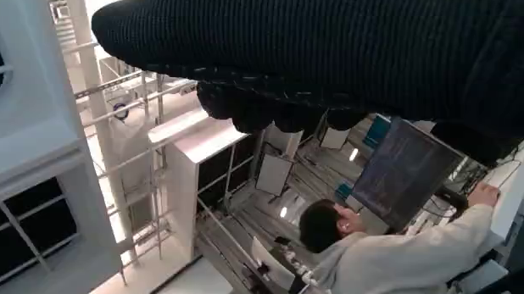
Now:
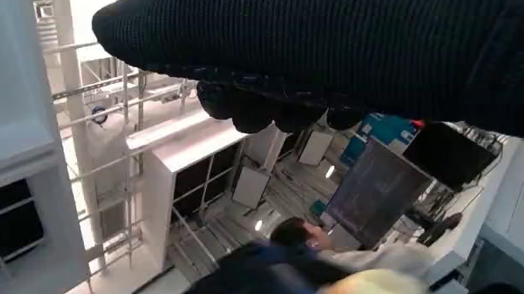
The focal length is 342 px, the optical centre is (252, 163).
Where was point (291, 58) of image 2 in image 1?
on the gripper
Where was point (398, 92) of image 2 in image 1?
on the gripper
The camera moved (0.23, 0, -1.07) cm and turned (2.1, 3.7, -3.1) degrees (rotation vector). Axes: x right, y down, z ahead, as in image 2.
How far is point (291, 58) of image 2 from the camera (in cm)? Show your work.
Same point in image 1: it moves with the camera, so can't triangulate
Estimated depth: about 6.4 cm
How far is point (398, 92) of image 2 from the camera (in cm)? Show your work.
Same point in image 1: it moves with the camera, so can't triangulate
Estimated depth: about 5.9 cm
